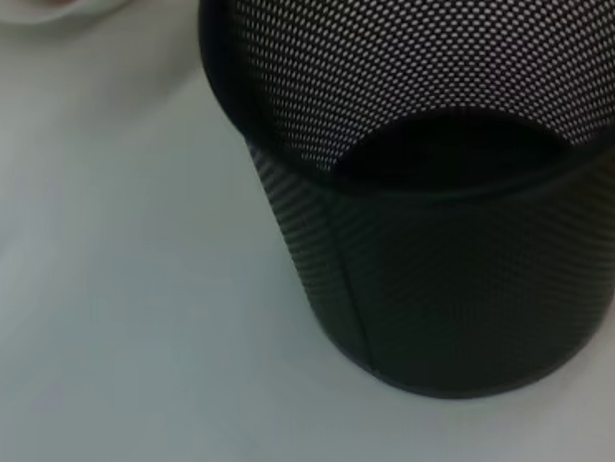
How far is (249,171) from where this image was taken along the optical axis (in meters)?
0.283

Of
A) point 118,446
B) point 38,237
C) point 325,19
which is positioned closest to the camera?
point 325,19

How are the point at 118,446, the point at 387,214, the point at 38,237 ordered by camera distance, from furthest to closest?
1. the point at 38,237
2. the point at 118,446
3. the point at 387,214

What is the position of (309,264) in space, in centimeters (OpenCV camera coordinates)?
(0.0, 0.7, 21.3)

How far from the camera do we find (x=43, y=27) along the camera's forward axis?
321 millimetres

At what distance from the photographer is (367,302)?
0.207m

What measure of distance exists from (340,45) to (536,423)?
3.91 inches

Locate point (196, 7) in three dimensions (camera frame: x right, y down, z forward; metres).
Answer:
(-0.034, -0.069, 0.314)

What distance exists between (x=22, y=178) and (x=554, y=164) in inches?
7.34

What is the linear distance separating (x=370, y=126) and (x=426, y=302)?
7.9 cm

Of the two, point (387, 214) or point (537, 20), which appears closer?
point (387, 214)

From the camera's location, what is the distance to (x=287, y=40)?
0.706 ft

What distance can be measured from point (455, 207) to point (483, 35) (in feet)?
0.317

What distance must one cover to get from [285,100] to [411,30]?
35mm

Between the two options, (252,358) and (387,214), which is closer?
(387,214)

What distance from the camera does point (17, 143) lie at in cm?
30.1

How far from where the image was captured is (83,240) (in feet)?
0.923

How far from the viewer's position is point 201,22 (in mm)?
176

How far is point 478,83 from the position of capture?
10.04 inches

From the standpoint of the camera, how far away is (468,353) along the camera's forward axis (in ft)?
0.719

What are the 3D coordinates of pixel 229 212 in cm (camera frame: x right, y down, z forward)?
(-2.2, -0.5, 27.8)

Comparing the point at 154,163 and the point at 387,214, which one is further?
the point at 154,163

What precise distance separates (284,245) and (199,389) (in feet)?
0.149
